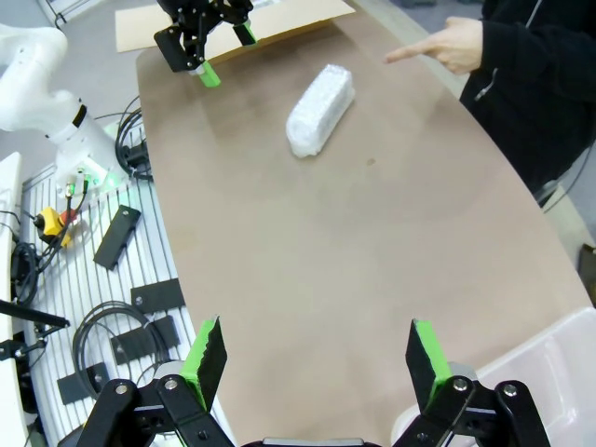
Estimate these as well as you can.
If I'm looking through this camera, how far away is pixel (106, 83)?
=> 81.7 inches.
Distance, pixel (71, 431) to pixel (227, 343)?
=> 19.2 inches.
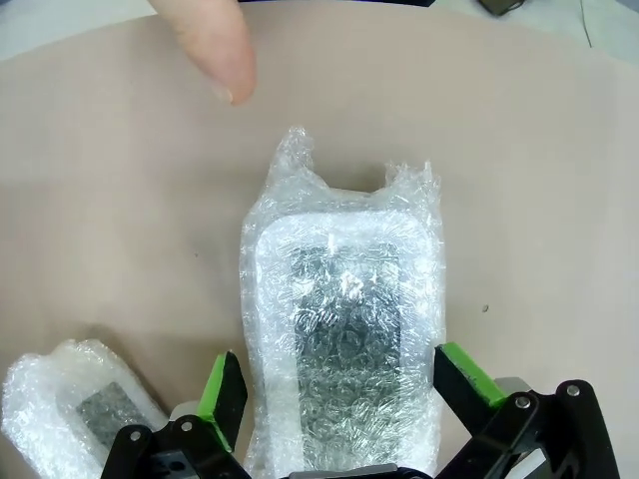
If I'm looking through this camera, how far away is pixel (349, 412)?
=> 5.3 inches.
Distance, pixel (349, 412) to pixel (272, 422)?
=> 1.3 inches.
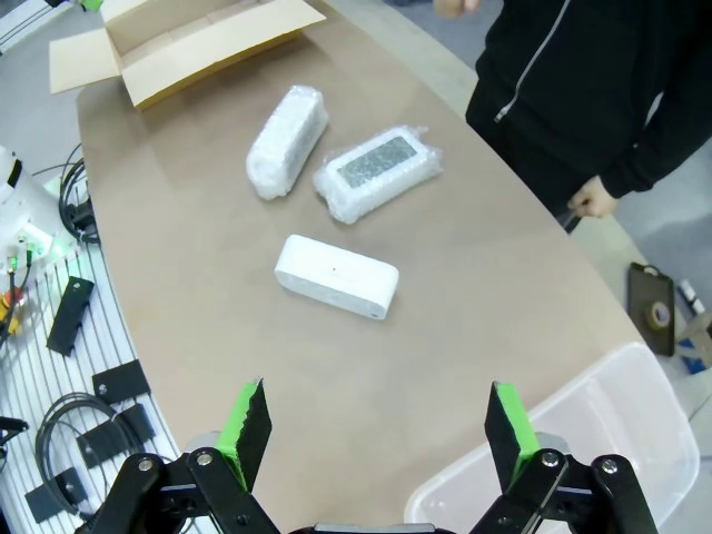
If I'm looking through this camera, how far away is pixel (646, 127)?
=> 20.1 inches.
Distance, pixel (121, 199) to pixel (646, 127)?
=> 33.9 inches.
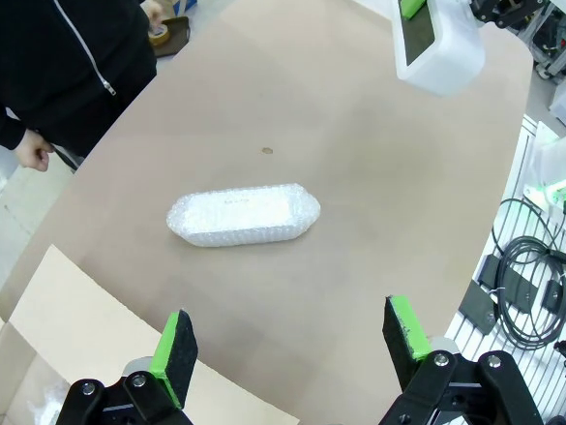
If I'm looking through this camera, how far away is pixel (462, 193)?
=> 19.5 inches.
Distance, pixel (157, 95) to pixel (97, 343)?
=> 15.5 inches.
